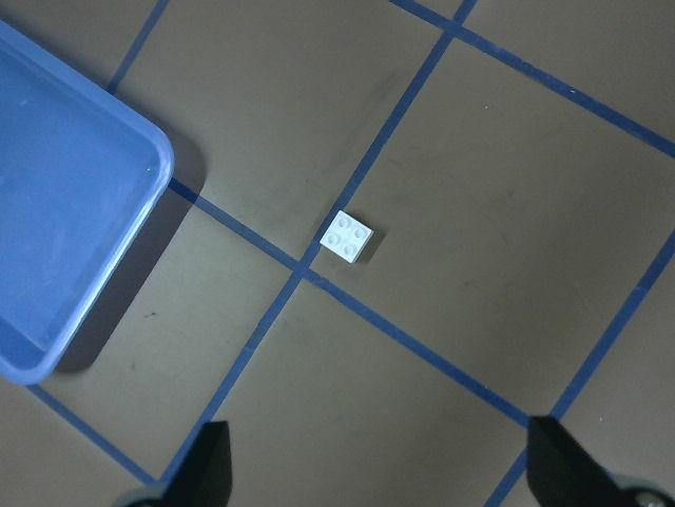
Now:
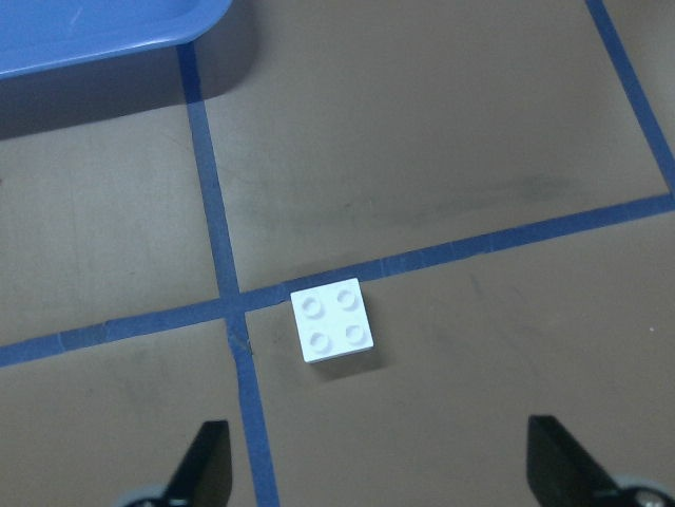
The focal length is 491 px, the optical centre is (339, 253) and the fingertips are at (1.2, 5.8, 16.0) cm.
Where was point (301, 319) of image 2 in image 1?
[333, 248]
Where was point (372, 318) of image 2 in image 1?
[361, 219]
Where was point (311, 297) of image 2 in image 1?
[329, 235]
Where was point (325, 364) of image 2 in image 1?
[360, 256]
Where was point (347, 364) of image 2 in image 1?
[369, 248]
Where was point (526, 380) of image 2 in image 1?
[449, 184]
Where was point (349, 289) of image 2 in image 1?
[341, 217]
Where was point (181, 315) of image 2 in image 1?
[284, 293]
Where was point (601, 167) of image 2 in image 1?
[398, 50]
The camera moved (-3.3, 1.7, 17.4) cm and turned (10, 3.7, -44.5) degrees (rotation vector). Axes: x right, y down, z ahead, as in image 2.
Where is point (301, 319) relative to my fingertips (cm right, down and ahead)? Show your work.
Match in image 1: (333, 248)
Lens distortion: small
Corrected for the turn = (333, 248) rotated by (-10, -3.7, 44.5) degrees = (277, 311)
Disparity in x = 277 − 301 = -24 px
Pixels from centre = 277 − 339 = -62 px
Depth = (focal length × move right − pixels from centre × move ahead) / disparity = (491 × (-3.3) − (-62) × 17.4) / (-24) = (-1620.3 − (-1078.8)) / (-24) = -541.5 / (-24) = 22.6 cm
Right of the camera = (x − centre x) × depth / focal length = (301 − 339) × 22.6 / 491 = -1.7 cm
Down from the camera = (y − centre y) × depth / focal length = (319 − 253) × 22.6 / 491 = 3.0 cm
From the fingertips = (right, down, depth) − fingertips = (-1.7, 3.0, 22.6) − (1.2, 5.8, 16.0) = (-2.9, -2.8, 6.6) cm
Between the fingers? no
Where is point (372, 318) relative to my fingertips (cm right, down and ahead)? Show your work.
Match in image 1: (361, 219)
Lens distortion: small
Corrected for the turn = (361, 219) rotated by (-10, -3.7, 44.5) degrees = (318, 310)
Disparity in x = 318 − 372 = -54 px
Pixels from centre = 318 − 339 = -21 px
Depth = (focal length × move right − pixels from centre × move ahead) / disparity = (491 × (-3.3) − (-21) × 17.4) / (-54) = (-1620.3 − (-365.4)) / (-54) = -1254.9 / (-54) = 23.2 cm
Right of the camera = (x − centre x) × depth / focal length = (372 − 339) × 23.2 / 491 = 1.6 cm
Down from the camera = (y − centre y) × depth / focal length = (318 − 253) × 23.2 / 491 = 3.1 cm
From the fingertips = (right, down, depth) − fingertips = (1.6, 3.1, 23.2) − (1.2, 5.8, 16.0) = (0.4, -2.7, 7.2) cm
Between the fingers? no
